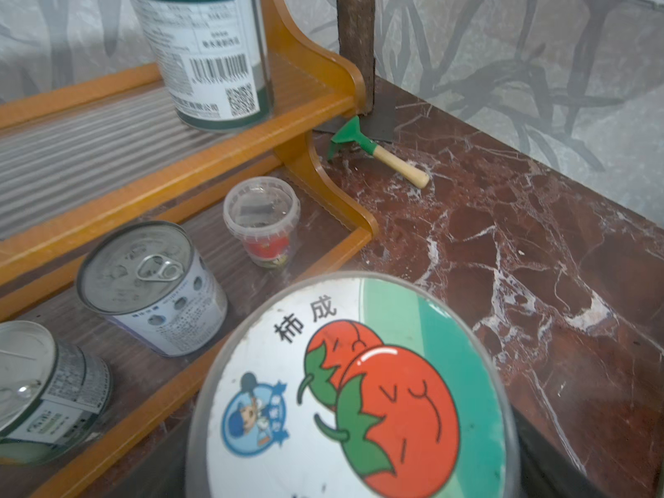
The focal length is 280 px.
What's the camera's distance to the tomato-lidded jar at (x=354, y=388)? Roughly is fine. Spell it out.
eight centimetres

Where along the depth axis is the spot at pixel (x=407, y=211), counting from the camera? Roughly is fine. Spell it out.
thirty-eight centimetres

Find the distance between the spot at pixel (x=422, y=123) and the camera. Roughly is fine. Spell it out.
fifty centimetres

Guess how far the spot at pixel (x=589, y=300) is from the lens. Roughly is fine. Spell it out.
thirty centimetres

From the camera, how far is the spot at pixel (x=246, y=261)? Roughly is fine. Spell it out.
thirty-three centimetres

